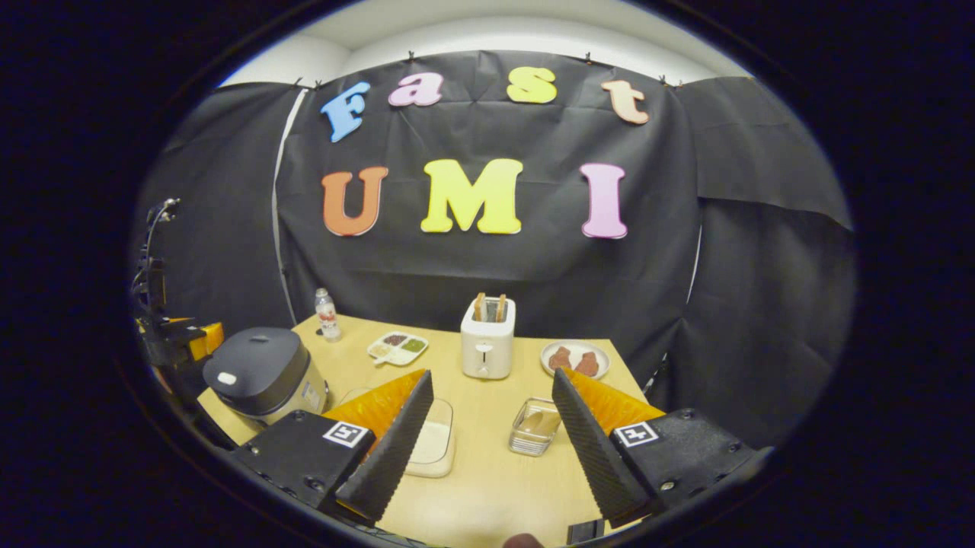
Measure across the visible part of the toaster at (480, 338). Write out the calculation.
Real size: about 11.7 cm
Opposite edges: (461, 338), (513, 338)
Size in pixels = 513 - 461 = 52 px
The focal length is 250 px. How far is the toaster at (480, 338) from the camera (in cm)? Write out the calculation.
Distance = focal length * real size / size in pixels = 250 * 11.7 / 52 = 56.2 cm
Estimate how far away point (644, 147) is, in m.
0.70
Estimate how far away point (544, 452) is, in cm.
32.5
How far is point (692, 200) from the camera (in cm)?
71.8
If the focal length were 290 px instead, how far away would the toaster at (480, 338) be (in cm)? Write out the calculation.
Distance = focal length * real size / size in pixels = 290 * 11.7 / 52 = 65.2 cm
